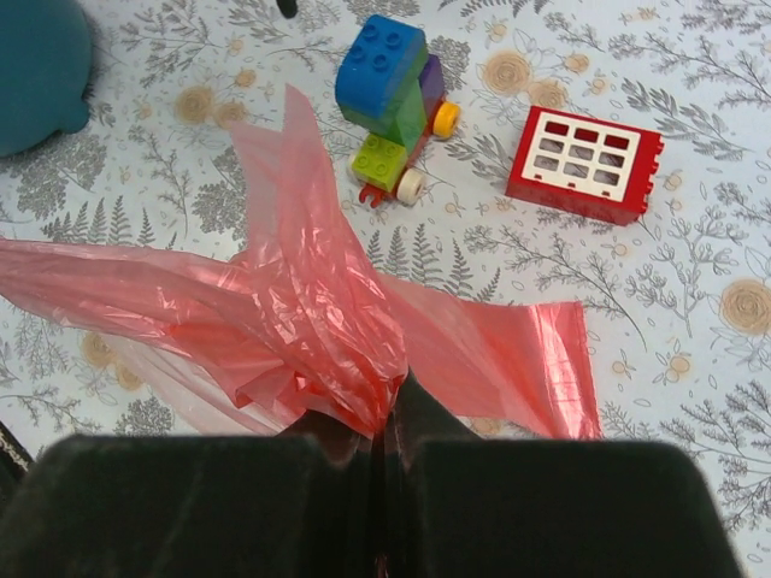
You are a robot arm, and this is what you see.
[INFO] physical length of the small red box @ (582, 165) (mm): 97
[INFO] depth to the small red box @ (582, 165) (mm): 345
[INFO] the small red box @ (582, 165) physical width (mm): 69
